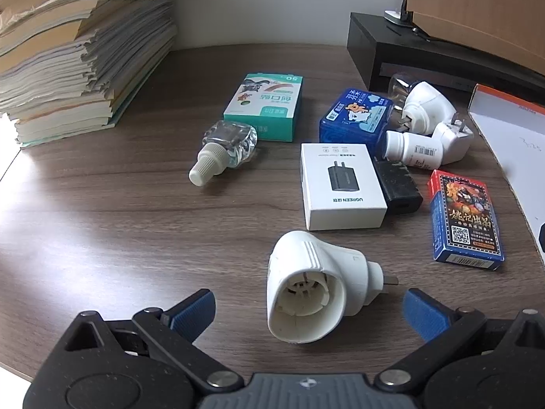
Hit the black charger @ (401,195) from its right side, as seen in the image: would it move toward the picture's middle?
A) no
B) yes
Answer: B)
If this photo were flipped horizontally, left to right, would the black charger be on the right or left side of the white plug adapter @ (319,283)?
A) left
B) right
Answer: A)
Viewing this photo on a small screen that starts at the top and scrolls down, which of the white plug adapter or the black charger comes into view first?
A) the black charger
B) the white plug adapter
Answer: A)
